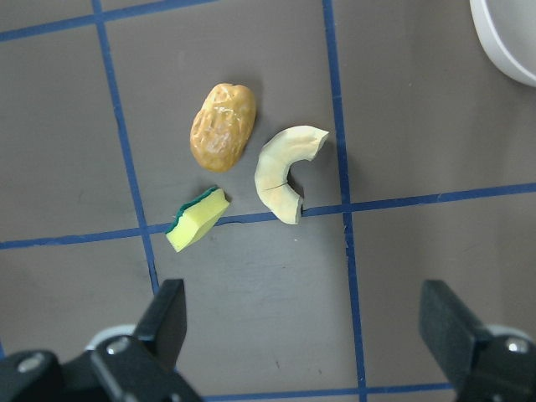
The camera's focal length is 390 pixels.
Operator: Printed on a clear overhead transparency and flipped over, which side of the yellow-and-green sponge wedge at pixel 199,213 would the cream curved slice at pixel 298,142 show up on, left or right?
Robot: left
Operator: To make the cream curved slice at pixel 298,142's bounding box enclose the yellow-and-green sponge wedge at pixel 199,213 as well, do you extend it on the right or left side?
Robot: left
